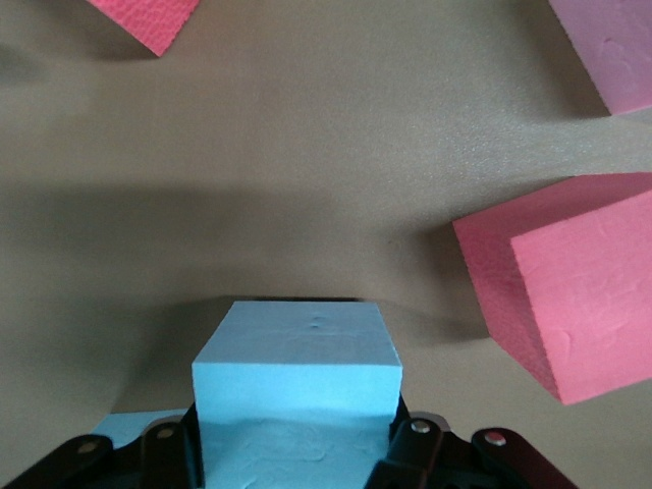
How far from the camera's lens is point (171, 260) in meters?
0.182

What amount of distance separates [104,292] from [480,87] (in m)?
0.194

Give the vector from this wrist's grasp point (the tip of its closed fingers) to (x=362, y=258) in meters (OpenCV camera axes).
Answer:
(0.026, -0.054, 0.016)

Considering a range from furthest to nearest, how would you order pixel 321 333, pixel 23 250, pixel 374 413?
pixel 23 250 > pixel 321 333 > pixel 374 413

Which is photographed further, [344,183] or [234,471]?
[344,183]

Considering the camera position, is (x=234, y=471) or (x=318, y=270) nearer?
(x=234, y=471)

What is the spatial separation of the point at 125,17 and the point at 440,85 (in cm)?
12.3

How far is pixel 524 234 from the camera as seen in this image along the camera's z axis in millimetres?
118

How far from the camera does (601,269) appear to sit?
0.119 m

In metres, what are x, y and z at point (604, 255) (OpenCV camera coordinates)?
(0.083, 0.003, 0.118)

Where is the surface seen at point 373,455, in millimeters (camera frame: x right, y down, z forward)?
(14, 64, 120)

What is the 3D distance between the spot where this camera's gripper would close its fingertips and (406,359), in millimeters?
54

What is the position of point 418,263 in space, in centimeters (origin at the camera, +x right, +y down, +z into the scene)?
(4.1, 0.8, 18.0)

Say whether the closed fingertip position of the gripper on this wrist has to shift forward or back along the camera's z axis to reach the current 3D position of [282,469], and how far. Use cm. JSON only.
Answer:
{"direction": "back", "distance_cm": 4.5}

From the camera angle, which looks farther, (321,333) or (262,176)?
(262,176)

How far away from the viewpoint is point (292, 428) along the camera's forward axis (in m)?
0.117

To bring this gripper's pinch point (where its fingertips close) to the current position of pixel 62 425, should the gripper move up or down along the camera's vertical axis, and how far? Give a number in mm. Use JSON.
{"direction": "down", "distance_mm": 30}

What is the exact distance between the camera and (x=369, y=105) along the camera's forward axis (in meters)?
0.170

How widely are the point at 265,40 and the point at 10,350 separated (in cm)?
19.0

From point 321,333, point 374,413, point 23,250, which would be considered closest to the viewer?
point 374,413

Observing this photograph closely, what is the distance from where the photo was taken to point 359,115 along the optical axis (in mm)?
170

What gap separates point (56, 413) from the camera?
7.68 inches

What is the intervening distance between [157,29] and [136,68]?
2.6 centimetres

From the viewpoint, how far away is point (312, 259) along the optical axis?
18.0cm

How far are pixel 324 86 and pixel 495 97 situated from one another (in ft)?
0.242

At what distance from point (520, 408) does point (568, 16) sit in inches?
6.85

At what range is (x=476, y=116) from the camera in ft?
0.556
